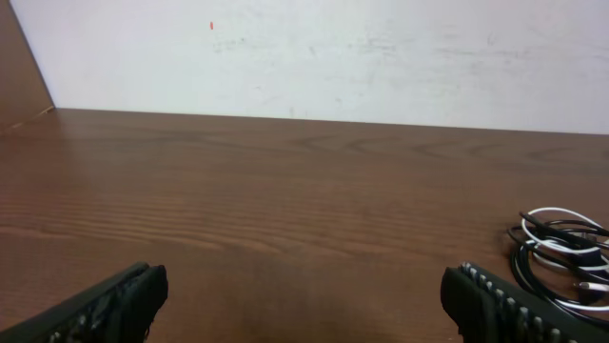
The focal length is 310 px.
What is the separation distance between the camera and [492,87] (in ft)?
1.86

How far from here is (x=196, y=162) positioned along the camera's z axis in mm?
466

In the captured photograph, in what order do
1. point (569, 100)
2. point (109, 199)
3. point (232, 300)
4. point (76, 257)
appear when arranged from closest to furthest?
point (232, 300) < point (76, 257) < point (109, 199) < point (569, 100)

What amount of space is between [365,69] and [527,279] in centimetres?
41.2

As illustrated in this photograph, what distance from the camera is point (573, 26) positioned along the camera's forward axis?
0.51 meters

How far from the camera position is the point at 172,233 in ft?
1.10

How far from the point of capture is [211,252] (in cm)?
31.5

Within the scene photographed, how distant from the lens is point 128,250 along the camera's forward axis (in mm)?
314

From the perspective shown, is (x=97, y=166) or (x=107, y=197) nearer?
(x=107, y=197)

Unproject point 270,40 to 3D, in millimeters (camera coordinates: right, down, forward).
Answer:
(-64, -234, 548)

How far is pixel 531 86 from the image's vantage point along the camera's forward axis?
0.56 m

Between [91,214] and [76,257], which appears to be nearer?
[76,257]

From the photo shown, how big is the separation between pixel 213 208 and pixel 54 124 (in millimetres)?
425

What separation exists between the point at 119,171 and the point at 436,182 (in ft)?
1.49

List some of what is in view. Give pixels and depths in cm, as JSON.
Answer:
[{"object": "white wall", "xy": [332, 48], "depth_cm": 54.8}]

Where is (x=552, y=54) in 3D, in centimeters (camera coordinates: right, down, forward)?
(42.9, -20.5, 53.4)

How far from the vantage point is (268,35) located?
0.54m

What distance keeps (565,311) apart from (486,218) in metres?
0.12
